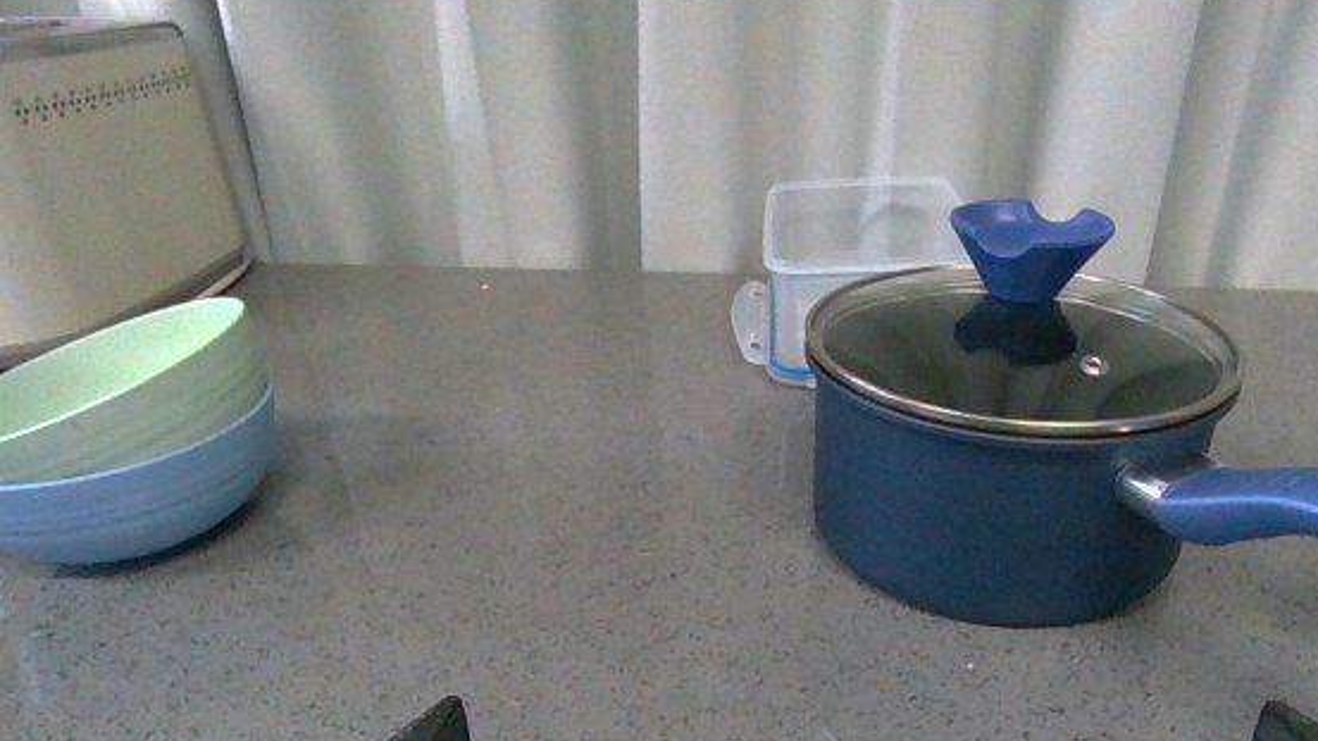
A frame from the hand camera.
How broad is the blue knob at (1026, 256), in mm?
around 47 mm
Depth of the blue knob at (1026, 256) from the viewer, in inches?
around 13.4 in
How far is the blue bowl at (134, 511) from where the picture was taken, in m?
around 0.367 m
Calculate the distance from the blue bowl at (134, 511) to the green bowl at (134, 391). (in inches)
around 2.0 in
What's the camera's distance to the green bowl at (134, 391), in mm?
around 346 mm
